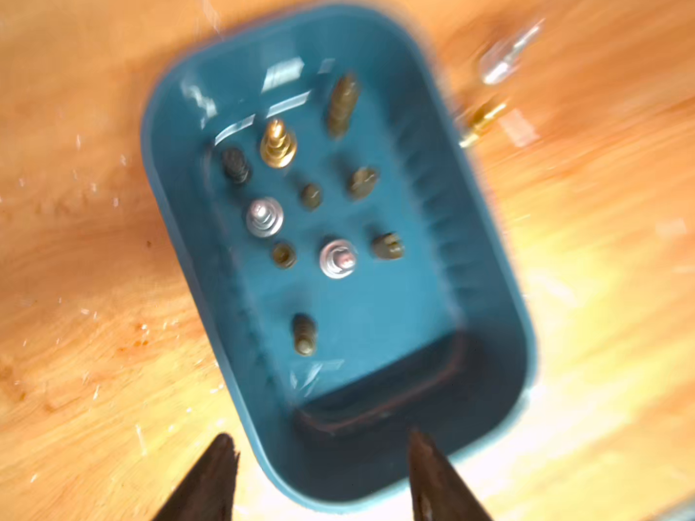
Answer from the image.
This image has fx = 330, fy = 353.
Of the surface at (658,26) and the surface at (26,253), the one in front from the camera's view is the surface at (26,253).
Comparing how far the surface at (463,213) and the surface at (272,458) are from the camera, the nearer is the surface at (272,458).
Looking at the surface at (162,155) and the surface at (407,293), the camera sits closer to the surface at (162,155).
